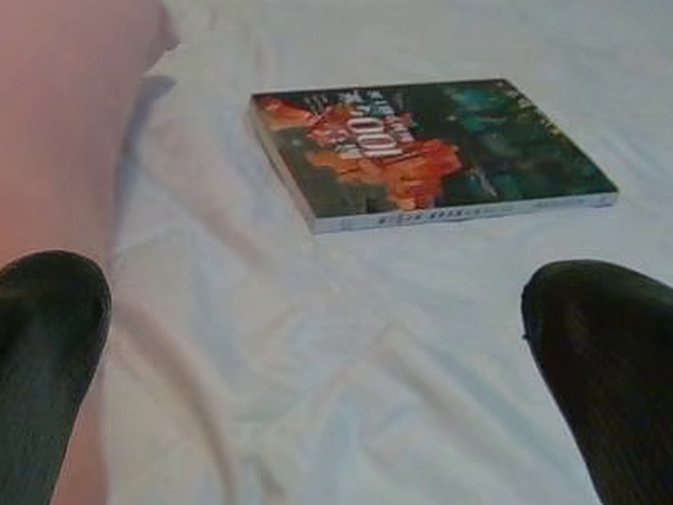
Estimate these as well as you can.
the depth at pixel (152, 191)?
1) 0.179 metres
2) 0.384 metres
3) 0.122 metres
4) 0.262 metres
2
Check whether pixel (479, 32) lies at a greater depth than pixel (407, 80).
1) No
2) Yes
2
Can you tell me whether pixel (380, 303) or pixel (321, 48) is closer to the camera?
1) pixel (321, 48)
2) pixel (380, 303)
2
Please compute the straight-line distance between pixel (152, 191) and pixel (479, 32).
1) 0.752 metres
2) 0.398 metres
2
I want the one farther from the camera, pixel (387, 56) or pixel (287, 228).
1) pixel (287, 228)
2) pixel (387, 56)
2
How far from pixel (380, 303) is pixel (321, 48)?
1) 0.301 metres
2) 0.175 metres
1
